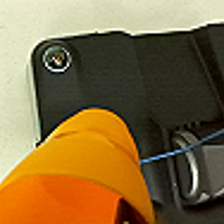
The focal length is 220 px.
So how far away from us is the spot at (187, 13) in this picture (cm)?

87.0 centimetres

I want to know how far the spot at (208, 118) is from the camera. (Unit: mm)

500 millimetres

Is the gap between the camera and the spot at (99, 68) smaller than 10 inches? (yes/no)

No

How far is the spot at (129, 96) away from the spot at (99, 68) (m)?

0.089 metres

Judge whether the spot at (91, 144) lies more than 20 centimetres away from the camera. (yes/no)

No

